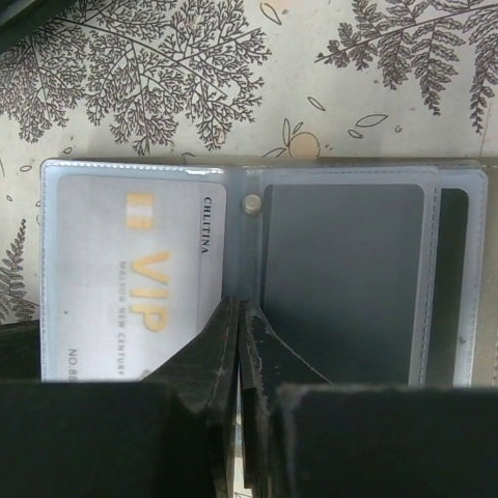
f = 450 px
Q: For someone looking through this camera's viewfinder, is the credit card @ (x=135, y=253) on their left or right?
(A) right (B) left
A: (B) left
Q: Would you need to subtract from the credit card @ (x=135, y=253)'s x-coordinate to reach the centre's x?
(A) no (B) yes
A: (A) no
